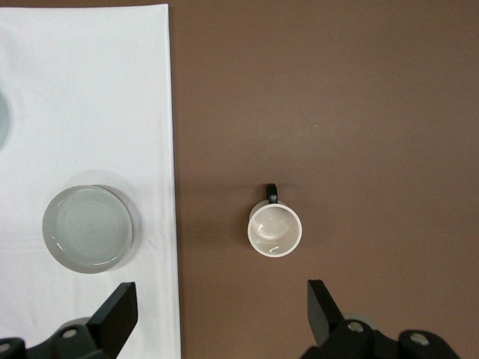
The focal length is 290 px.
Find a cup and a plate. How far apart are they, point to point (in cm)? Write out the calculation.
Cup: at (275, 229), depth ≈ 57.0 cm
Plate: at (87, 228), depth ≈ 59.2 cm
Gap across the image ≈ 38.3 cm
Depth gap = 59.2 - 57.0 = 2.2 cm
Total distance = √(gap across the image² + depth gap²) = √(38.3² + 2.2²) = 38.4 cm
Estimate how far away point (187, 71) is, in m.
0.559
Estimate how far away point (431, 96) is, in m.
0.553
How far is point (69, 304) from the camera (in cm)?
61.4
